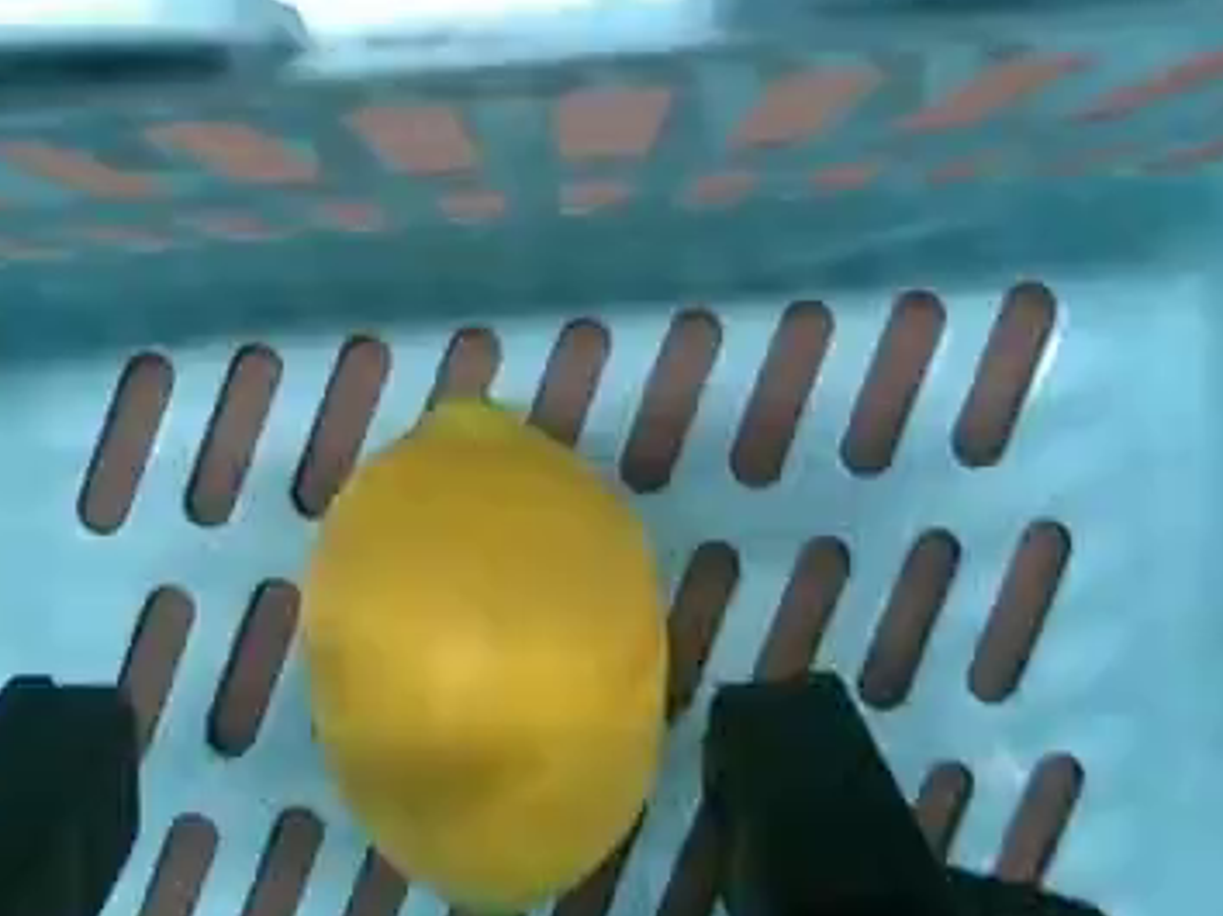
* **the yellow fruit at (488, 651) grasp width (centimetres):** 6
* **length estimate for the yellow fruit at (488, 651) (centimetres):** 9
